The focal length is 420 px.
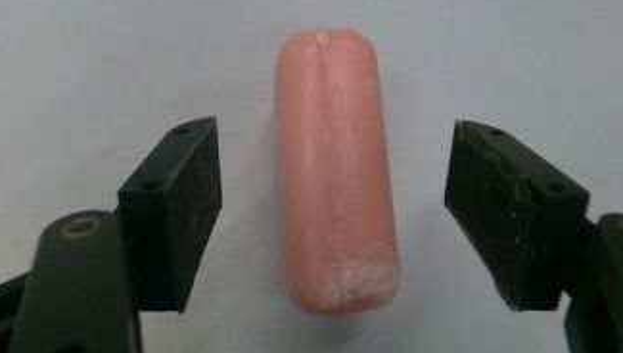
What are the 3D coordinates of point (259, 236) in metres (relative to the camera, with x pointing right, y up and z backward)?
(-0.019, -0.022, -0.154)

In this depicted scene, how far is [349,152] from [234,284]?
7.2 cm

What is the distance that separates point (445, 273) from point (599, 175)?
7.9 centimetres

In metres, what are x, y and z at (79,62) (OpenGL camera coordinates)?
(-0.091, 0.045, -0.161)

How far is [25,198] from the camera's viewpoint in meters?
0.149

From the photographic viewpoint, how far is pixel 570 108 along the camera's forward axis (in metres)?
0.176

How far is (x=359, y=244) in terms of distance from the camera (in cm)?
10.3

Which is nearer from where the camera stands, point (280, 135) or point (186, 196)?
point (186, 196)

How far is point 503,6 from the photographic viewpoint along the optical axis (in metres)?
0.182

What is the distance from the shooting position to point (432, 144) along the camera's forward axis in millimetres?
167

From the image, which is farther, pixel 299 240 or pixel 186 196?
pixel 299 240

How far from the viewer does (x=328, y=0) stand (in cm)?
17.5

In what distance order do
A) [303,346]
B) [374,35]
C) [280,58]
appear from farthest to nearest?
[374,35]
[303,346]
[280,58]

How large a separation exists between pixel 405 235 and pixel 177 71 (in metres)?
0.110

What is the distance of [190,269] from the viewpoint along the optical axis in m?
0.086

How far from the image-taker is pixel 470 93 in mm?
173

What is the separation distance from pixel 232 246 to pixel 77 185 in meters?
0.061

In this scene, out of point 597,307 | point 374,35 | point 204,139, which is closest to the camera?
point 597,307

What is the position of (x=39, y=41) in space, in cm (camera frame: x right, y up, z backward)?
(-10.8, 5.4, -16.1)

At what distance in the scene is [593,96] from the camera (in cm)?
17.8

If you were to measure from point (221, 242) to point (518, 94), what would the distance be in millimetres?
136

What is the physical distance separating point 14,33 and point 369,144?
0.493 feet
